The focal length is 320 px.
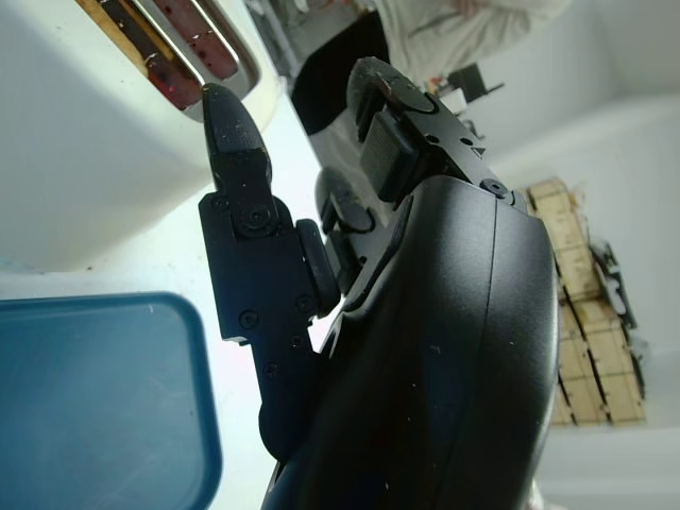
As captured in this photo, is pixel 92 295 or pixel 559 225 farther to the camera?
pixel 559 225

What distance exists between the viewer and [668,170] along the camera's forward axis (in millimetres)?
2351

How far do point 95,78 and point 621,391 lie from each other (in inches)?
135.43

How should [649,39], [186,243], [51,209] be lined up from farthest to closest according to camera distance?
[649,39]
[186,243]
[51,209]

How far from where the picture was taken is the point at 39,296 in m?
0.190

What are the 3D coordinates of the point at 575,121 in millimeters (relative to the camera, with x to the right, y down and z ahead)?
(2074, -1100, 2691)

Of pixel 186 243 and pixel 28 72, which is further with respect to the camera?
pixel 186 243

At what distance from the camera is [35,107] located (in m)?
0.103

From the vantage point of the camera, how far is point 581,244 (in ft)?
8.416

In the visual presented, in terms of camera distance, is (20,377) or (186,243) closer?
(20,377)

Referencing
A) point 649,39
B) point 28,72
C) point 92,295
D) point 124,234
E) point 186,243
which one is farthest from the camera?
point 649,39

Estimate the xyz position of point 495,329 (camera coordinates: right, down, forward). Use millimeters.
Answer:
(30, 14, 59)

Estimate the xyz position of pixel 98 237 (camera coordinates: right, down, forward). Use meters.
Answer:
(-0.126, -0.007, 0.173)

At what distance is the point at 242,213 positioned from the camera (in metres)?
0.077

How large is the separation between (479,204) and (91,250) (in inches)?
8.23

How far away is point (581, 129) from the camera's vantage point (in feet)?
8.715

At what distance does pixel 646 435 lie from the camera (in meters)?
2.349

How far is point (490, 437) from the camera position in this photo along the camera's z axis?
0.051 m

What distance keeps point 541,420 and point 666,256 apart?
3.414 meters

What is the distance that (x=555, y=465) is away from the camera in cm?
263.6

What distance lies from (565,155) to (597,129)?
296mm

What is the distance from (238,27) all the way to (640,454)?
365.6cm

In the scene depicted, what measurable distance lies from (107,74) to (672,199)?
3488 mm
